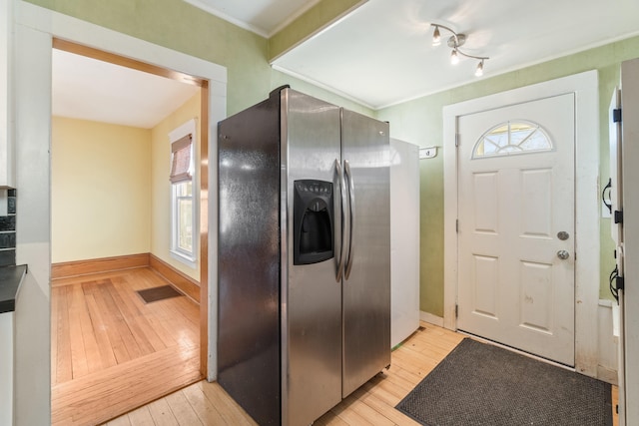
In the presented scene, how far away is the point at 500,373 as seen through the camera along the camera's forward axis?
2.02 meters

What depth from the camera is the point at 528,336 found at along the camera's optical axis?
226 centimetres

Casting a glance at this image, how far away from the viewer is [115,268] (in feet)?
15.2

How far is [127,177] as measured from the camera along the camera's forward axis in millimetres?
4703

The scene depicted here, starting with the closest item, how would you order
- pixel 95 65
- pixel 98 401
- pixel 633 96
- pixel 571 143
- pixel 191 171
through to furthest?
1. pixel 633 96
2. pixel 98 401
3. pixel 571 143
4. pixel 95 65
5. pixel 191 171

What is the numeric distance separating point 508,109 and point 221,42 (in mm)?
2324

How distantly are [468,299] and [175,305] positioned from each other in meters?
3.18

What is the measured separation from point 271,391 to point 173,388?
855mm

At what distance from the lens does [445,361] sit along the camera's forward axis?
85.6 inches

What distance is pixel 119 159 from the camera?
4.62m

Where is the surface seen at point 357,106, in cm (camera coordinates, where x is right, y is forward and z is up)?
(43, 311, 119)

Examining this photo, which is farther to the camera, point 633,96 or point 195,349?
point 195,349

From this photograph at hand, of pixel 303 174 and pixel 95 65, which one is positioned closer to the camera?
pixel 303 174

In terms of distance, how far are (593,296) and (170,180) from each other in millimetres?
4646

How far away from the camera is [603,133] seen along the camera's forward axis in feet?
6.28

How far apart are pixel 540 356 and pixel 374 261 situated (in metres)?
1.64

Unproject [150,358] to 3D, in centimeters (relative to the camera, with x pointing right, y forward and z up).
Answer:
(-134, 221, -116)

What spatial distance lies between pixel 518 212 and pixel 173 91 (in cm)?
371

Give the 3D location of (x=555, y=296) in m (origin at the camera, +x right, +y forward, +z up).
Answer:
(1.82, 2.14, -0.65)

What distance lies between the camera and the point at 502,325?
239 cm

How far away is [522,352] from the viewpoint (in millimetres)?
2285

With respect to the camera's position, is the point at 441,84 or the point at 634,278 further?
the point at 441,84

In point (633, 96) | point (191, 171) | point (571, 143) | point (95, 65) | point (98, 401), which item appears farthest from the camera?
point (191, 171)
